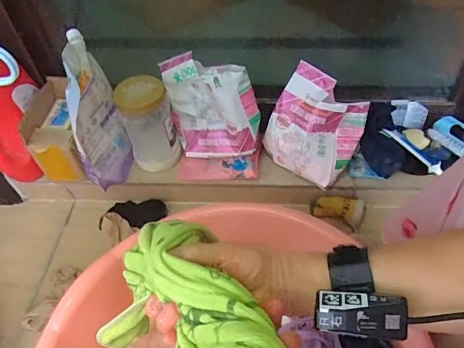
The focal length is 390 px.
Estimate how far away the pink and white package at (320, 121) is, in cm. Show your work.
Edges: (335, 79), (287, 169)
Actual size ≈ 19.9 cm
Size in pixels = √((335 - 287)² + (169 - 79)²) = 102 px
Depth = focal length · actual size / size in pixels = 390 · 19.9 / 102 = 76.1 cm
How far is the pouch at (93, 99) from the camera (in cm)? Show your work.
Edges: (69, 28), (121, 183)
Actual size ≈ 31.2 cm
Size in pixels = √((121 - 69)² + (183 - 28)²) = 163 px
Depth = focal length · actual size / size in pixels = 390 · 31.2 / 163 = 74.7 cm
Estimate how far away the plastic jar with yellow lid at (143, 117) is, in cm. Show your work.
Edges: (133, 76), (165, 170)
Actual size ≈ 19.9 cm
Size in pixels = √((165 - 133)² + (170 - 76)²) = 99 px
Depth = focal length · actual size / size in pixels = 390 · 19.9 / 99 = 78.4 cm
